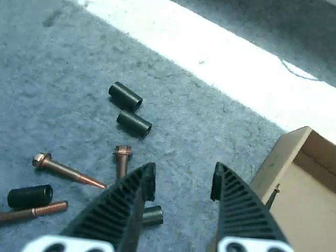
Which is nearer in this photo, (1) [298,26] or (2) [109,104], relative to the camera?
(2) [109,104]

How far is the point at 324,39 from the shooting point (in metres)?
0.309

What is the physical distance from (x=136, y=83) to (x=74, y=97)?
7.0cm

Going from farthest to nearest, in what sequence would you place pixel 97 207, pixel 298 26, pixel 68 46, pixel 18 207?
pixel 298 26 → pixel 68 46 → pixel 18 207 → pixel 97 207

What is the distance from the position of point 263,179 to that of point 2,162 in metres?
0.263

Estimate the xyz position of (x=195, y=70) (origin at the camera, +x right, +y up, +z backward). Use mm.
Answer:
(26, 67, -285)

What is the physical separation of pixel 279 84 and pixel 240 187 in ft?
0.724

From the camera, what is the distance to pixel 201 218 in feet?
0.801

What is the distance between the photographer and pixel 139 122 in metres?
0.248

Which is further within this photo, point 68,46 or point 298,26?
point 298,26

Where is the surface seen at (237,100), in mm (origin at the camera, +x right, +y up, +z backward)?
(75, 31, -279)

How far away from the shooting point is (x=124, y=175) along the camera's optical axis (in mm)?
241

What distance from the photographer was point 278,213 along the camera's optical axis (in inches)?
9.84

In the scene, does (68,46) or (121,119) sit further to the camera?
(68,46)

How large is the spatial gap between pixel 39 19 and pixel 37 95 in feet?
0.324

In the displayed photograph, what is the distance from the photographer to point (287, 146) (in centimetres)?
23.5

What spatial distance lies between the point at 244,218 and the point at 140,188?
4.6 centimetres

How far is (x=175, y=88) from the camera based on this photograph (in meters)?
0.277

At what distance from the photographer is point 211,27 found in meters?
0.302

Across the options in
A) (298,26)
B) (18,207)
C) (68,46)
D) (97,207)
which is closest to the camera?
(97,207)

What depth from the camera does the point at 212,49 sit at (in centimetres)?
29.4

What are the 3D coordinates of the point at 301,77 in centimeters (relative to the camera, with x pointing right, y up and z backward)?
(15.7, 6.0, -29.2)

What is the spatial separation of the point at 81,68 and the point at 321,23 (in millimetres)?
315
